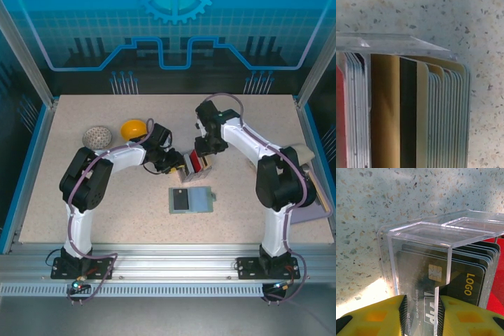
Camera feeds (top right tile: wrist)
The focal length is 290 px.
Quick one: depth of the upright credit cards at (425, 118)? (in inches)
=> 3.8 inches
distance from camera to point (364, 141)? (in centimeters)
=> 11.4 centimeters
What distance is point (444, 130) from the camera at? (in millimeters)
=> 98 millimeters
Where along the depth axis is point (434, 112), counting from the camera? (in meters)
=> 0.097 meters
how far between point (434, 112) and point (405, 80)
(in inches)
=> 0.6 inches
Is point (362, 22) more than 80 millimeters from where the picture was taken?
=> yes
